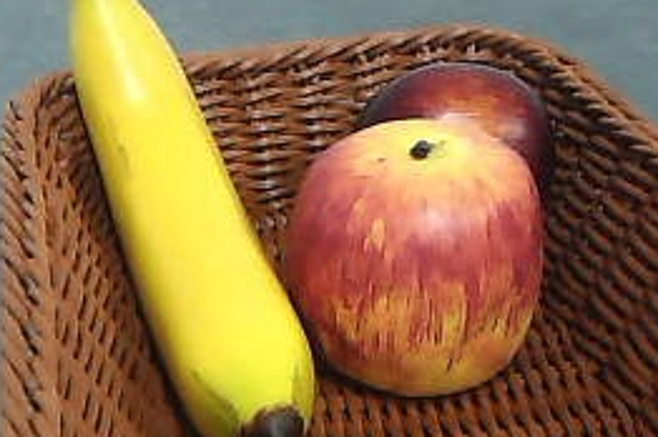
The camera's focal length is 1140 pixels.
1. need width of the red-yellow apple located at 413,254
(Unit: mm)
About 67 millimetres, judging by the image.
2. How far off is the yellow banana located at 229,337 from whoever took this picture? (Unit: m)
It's about 0.281 metres away.
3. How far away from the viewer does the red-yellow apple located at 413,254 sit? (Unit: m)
The red-yellow apple located at 413,254 sits about 0.287 metres away.
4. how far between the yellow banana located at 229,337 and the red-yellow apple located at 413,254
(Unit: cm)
I'd say 5.1 centimetres.
